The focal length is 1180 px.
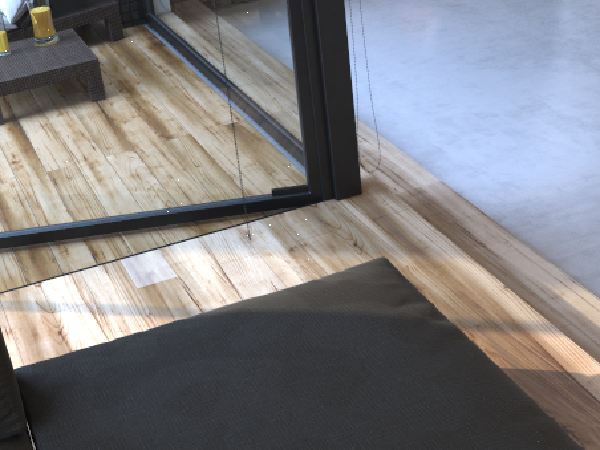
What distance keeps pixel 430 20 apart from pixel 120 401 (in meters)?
4.24

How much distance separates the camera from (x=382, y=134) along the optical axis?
5.13m

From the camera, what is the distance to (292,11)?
3869 mm

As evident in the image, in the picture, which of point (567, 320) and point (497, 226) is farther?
point (497, 226)

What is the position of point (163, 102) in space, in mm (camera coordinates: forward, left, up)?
(3987, 463, 415)

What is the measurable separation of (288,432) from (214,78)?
1.82m

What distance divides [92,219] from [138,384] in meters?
1.61

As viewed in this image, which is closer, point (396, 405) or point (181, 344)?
point (396, 405)

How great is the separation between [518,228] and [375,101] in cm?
141

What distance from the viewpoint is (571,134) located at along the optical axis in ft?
16.1

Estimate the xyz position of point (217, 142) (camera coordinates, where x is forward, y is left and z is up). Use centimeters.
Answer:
(407, 29, 29)

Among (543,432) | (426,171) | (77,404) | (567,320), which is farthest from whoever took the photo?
(426,171)

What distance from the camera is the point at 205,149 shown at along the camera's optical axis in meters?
4.08

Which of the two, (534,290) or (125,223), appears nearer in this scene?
(534,290)

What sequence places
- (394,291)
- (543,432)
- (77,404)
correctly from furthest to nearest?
(394,291) → (77,404) → (543,432)

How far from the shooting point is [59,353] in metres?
3.47

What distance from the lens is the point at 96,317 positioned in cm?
363

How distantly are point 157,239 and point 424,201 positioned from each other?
98 cm

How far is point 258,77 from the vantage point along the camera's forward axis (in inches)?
157

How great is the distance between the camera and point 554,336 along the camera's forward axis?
10.8ft

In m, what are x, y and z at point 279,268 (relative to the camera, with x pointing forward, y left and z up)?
(3.79, 0.07, -0.14)

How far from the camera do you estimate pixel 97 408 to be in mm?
2580

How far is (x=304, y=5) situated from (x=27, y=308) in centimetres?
133
